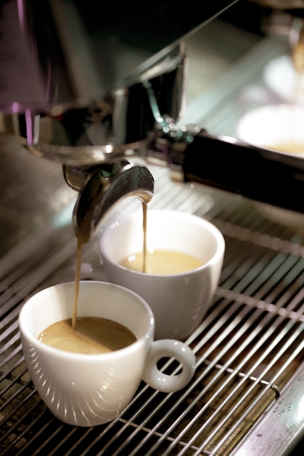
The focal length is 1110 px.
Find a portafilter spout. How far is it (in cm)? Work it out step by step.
Position in the image: (105, 192)
Opposite edges: (73, 212), (146, 167)
Size in pixels = √((146 − 73)² + (212 − 167)²) = 86 px
Actual size ≈ 3.8 cm
Distance from the camera = focal length × actual size ÷ size in pixels = 1110 × 3.8 ÷ 86 = 49.0 cm
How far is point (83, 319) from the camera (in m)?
0.58
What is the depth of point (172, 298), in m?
0.60
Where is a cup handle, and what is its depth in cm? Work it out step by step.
Position in the image: (169, 352)
Opposite edges: (156, 389), (181, 342)
Size in pixels = √((181 − 156)² + (389 − 342)²) = 53 px
Actual size ≈ 2.6 cm
Distance from the camera = focal length × actual size ÷ size in pixels = 1110 × 2.6 ÷ 53 = 54.5 cm
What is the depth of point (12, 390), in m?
0.56
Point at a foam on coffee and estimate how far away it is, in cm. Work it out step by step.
Position in the image: (87, 336)
Opposite edges: (39, 335), (135, 338)
Size in pixels = √((135 − 39)² + (338 − 335)²) = 96 px
Actual size ≈ 4.9 cm
Distance from the camera = focal length × actual size ÷ size in pixels = 1110 × 4.9 ÷ 96 = 56.7 cm
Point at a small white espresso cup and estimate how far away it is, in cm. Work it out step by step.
Position in the image: (96, 372)
Opposite edges: (22, 334), (191, 376)
Size in pixels = √((191 − 22)² + (376 − 334)²) = 174 px
Actual size ≈ 8.4 cm
Distance from the camera = focal length × actual size ÷ size in pixels = 1110 × 8.4 ÷ 174 = 53.6 cm
